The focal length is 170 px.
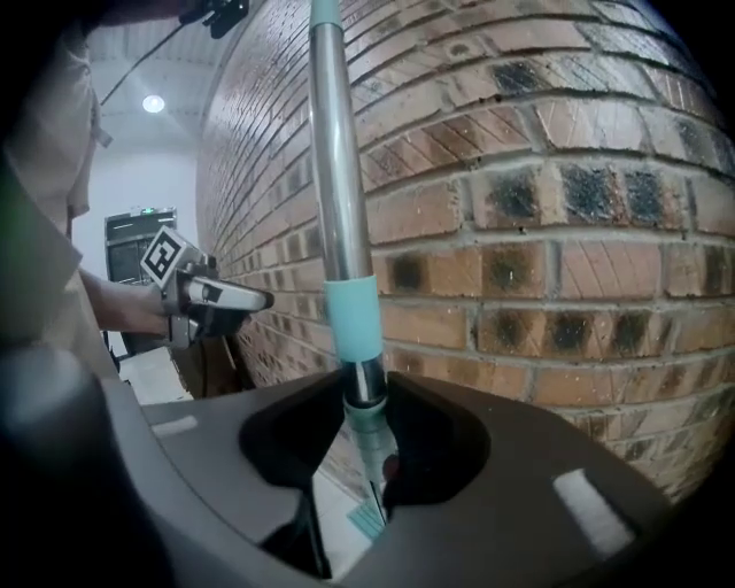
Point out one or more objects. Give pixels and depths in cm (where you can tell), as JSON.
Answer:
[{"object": "mop", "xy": [349, 322], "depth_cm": 8.0}, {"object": "brick wall", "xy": [551, 230]}]

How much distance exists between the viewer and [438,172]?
143 mm

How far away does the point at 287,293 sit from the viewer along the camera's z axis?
1.229 ft

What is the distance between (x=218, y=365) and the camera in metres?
1.00

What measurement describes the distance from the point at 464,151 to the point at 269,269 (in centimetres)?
46.1

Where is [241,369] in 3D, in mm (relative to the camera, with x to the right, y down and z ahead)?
(-1136, 726, 1272)

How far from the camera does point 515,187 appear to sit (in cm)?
10.8

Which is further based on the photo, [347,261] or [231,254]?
[231,254]

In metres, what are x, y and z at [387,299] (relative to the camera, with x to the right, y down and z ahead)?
(0.024, 0.013, 0.212)

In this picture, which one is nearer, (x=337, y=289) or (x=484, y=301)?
(x=337, y=289)

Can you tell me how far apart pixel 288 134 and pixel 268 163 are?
105 millimetres

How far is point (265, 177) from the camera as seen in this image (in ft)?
1.14

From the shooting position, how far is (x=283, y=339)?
18.16 inches

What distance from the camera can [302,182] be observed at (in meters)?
0.26

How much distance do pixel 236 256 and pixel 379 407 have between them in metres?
0.81

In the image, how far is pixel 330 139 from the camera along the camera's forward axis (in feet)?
0.22

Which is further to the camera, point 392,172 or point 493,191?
point 392,172

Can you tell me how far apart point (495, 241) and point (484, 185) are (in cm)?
5.1
